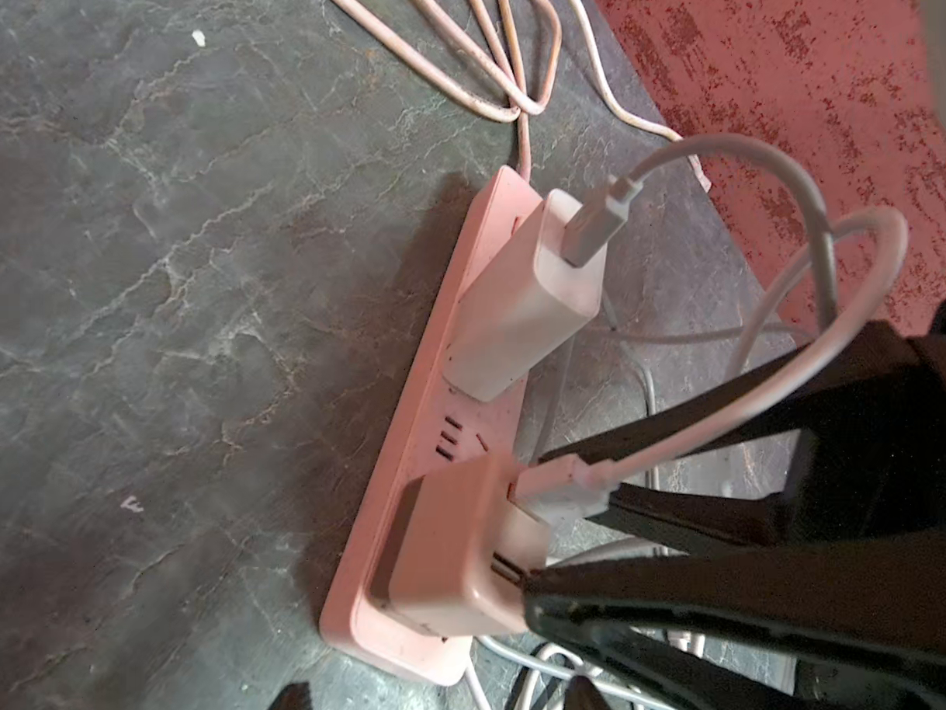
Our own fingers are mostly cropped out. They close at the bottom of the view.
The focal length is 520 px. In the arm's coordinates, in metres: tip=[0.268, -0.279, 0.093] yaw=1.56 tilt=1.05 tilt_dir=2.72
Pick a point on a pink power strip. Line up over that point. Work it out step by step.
Pink power strip: pixel (445, 426)
Where the gripper would land: (278, 695)
Offset right in the image ≈ 0.041 m
Offset up in the image ≈ 0.081 m
Image right, in the arm's axes = (cos(yaw), sin(yaw)) = (cos(1.56), sin(1.56)) = (0.011, 1.000)
Image up, in the arm's axes = (-sin(yaw), cos(yaw)) = (-1.000, 0.011)
Move = offset right × image right + offset up × image up = 0.041 × (0.011, 1.000) + 0.081 × (-1.000, 0.011) = (-0.081, 0.042) m
Target = tip + move = (0.268, -0.279) + (-0.081, 0.042) = (0.187, -0.237) m
Length of the move = √((-0.081)² + 0.042²) = 0.091 m
Lined up already (within 0.02 m)? 0.091 ≥ 0.02, so no
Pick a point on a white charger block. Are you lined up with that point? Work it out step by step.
White charger block: pixel (532, 297)
Where the gripper would land: (278, 695)
Offset right in the image ≈ 0.034 m
Offset up in the image ≈ 0.099 m
Image right, in the arm's axes = (cos(yaw), sin(yaw)) = (cos(1.56), sin(1.56)) = (0.011, 1.000)
Image up, in the arm's axes = (-sin(yaw), cos(yaw)) = (-1.000, 0.011)
Move = offset right × image right + offset up × image up = 0.034 × (0.011, 1.000) + 0.099 × (-1.000, 0.011) = (-0.099, 0.035) m
Target = tip + move = (0.268, -0.279) + (-0.099, 0.035) = (0.169, -0.244) m
Length of the move = √((-0.099)² + 0.035²) = 0.105 m
Lined up (within 0.02 m)? 0.105 ≥ 0.02, so no
